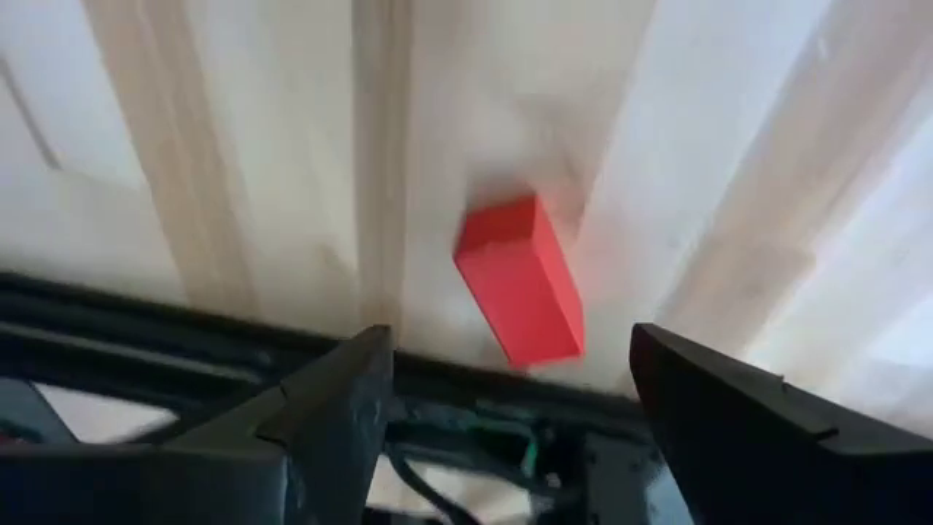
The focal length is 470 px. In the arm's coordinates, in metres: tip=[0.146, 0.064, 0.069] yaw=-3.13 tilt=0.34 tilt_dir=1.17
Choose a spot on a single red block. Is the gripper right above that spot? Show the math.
Single red block: pixel (521, 280)
Where the gripper would land: (534, 181)
Offset right in the image ≈ -0.001 m
Offset up in the image ≈ -0.023 m
Image right, in the arm's axes = (cos(yaw), sin(yaw)) = (cos(-3.13), sin(-3.13)) = (-1.000, -0.012)
Image up, in the arm's axes = (-sin(yaw), cos(yaw)) = (0.012, -1.000)
Move = offset right × image right + offset up × image up = -0.001 × (-1.000, -0.012) + (-0.023) × (0.012, -1.000) = (0.001, 0.023) m
New position = tip + move = (0.146, 0.064) + (0.001, 0.023) = (0.147, 0.087) m
Distance to move = √(0.001² + 0.023²) = 0.023 m
Lined up (within 0.02 m)? 0.023 ≥ 0.02, so no
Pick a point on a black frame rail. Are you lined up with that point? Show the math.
Black frame rail: pixel (174, 350)
Where the gripper would land: (534, 181)
Offset right in the image ≈ -0.176 m
Offset up in the image ≈ -0.103 m
Image right, in the arm's axes = (cos(yaw), sin(yaw)) = (cos(-3.13), sin(-3.13)) = (-1.000, -0.012)
Image up, in the arm's axes = (-sin(yaw), cos(yaw)) = (0.012, -1.000)
Move = offset right × image right + offset up × image up = -0.176 × (-1.000, -0.012) + (-0.103) × (0.012, -1.000) = (0.175, 0.105) m
New position = tip + move = (0.146, 0.064) + (0.175, 0.105) = (0.321, 0.169) m
Distance to move = √(0.175² + 0.105²) = 0.204 m
Lined up (within 0.02 m)? 0.204 ≥ 0.02, so no
